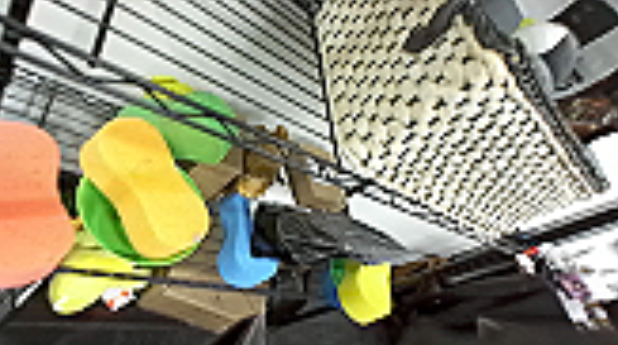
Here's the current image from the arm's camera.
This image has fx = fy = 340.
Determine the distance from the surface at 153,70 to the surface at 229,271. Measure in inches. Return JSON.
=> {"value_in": 17.0}
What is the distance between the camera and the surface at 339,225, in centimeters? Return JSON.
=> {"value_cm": 69.6}
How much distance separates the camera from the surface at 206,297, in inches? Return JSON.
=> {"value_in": 34.7}
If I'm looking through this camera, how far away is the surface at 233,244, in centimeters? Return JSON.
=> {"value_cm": 67.7}
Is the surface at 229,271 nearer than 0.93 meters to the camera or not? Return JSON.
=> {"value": true}
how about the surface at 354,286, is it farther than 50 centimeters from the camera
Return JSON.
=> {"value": true}
